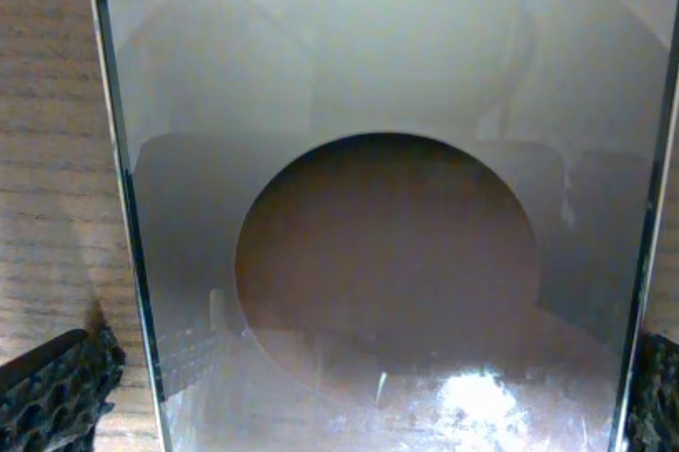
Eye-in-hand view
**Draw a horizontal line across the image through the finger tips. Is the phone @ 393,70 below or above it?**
above

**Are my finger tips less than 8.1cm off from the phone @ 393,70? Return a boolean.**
true

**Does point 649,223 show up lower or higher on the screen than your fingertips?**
higher

